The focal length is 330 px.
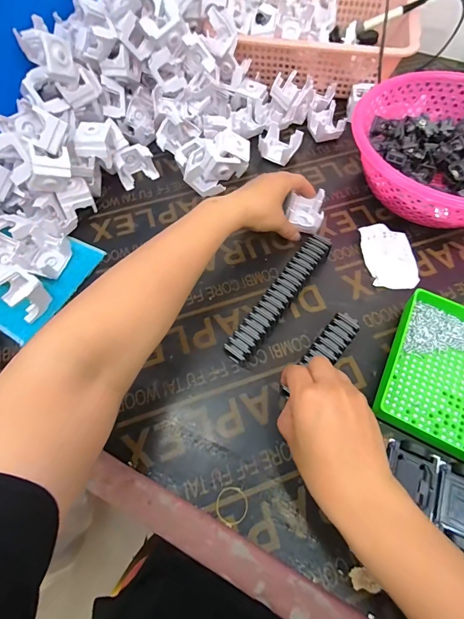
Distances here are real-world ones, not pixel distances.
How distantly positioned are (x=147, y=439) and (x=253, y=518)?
12.5 cm

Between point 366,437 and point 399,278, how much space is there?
239mm

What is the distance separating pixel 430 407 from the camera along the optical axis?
13.35 inches

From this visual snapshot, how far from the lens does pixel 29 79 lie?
42.2 centimetres

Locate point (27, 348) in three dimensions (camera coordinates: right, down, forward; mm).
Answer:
(-149, 28, 247)

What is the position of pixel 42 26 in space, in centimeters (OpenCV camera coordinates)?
(-26.1, -39.2, 43.3)

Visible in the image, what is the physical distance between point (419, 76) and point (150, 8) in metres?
0.404

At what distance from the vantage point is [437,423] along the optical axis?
33.2 cm

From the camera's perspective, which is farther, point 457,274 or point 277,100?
point 277,100

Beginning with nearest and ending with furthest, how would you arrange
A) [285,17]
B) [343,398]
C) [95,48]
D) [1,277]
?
[343,398]
[1,277]
[95,48]
[285,17]

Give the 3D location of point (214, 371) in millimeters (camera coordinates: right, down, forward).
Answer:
(-19, 68, 375)

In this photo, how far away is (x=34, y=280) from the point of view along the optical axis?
0.383m

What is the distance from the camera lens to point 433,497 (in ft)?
0.927

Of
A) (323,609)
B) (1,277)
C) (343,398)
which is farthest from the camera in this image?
(1,277)

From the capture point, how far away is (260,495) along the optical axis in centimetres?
32.4

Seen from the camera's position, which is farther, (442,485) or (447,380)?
(447,380)

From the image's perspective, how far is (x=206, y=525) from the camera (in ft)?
1.007

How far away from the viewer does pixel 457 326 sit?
1.197 feet

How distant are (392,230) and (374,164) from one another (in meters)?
0.090

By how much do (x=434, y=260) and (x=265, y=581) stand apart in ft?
1.303

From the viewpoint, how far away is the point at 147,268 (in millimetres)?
287

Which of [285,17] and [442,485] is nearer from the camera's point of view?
[442,485]

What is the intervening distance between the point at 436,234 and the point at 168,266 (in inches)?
14.75
